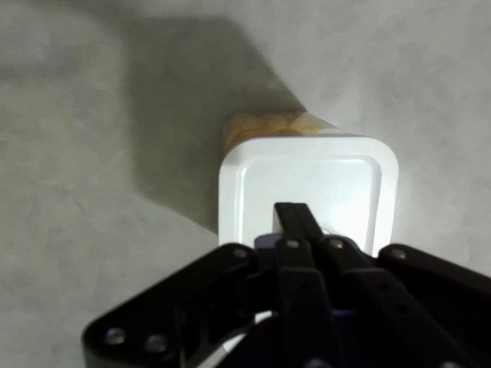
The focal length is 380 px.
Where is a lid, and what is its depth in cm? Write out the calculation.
Pixel: (327, 171)
Opposite edges: (219, 184), (395, 198)
Size in pixels = √((395 − 219)² + (198 − 184)²) = 177 px
Real size ≈ 10.6 cm
Distance = focal length × real size / size in pixels = 380 × 10.6 / 177 = 22.8 cm
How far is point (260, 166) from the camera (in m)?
0.22
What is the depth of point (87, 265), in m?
0.42
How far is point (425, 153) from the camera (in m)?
0.39
